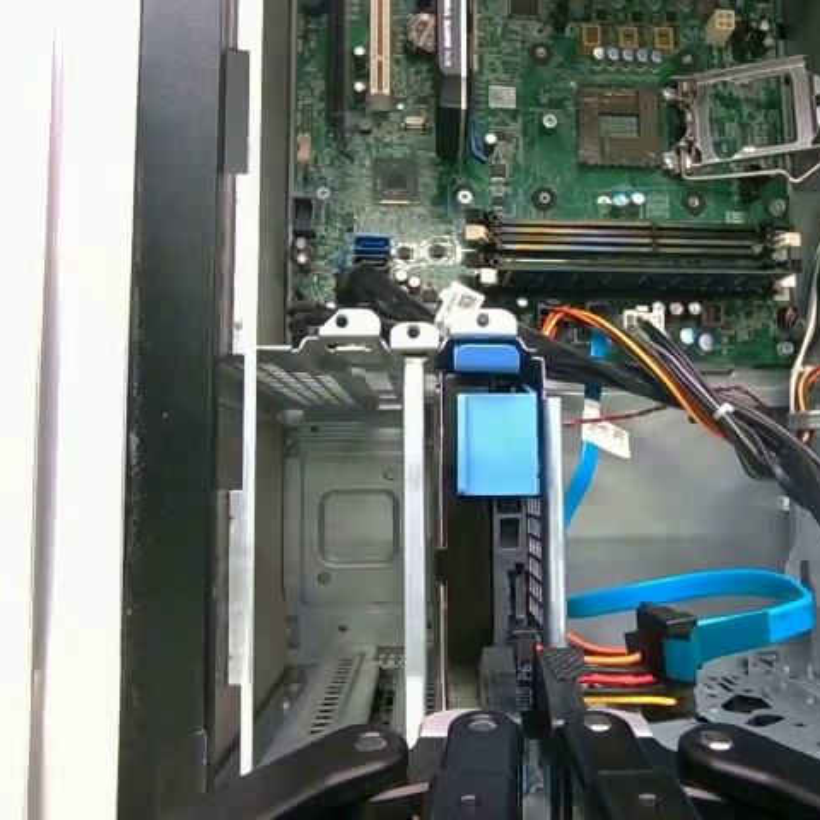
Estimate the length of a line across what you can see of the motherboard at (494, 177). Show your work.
Physical span ≈ 24.1 cm
Edge pixels: (294, 173), (788, 184)
Span in pixels = √((788 − 294)² + (184 − 173)²) = 494 px
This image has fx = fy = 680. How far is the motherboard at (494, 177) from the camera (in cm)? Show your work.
Distance from the camera = focal length × physical span / span in pixels = 680 × 24.1 / 494 = 33.2 cm
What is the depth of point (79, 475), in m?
0.31
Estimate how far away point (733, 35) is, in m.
0.34
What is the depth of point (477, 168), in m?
0.33
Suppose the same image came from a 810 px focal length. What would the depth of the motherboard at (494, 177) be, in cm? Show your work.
Distance from the camera = focal length × physical span / span in pixels = 810 × 24.1 / 494 = 39.5 cm
